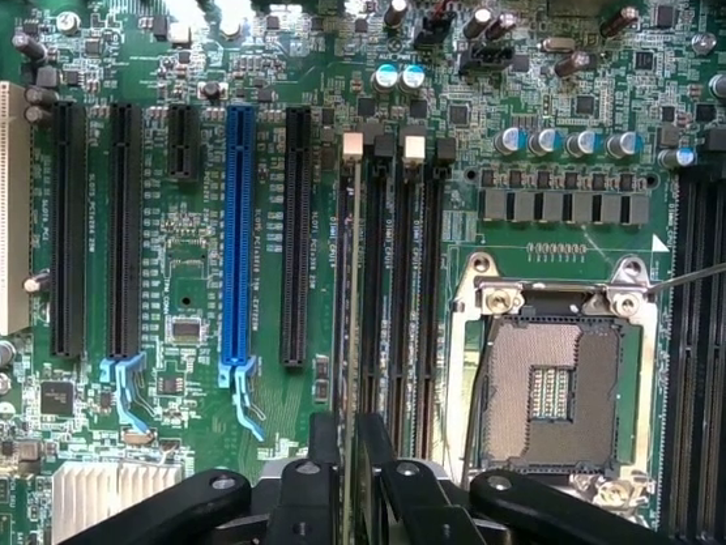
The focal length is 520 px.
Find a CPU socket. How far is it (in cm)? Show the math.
Pixel: (556, 375)
Endpoints: (443, 375), (653, 384)
Size in pixels = √((653 − 443)² + (384 − 375)²) = 210 px
Real size ≈ 7.9 cm
Distance = focal length × real size / size in pixels = 520 × 7.9 / 210 = 19.6 cm
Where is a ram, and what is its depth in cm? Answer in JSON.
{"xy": [350, 309], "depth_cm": 18.6}
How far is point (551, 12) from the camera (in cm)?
18.3
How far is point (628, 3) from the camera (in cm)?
18.3
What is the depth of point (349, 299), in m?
0.187
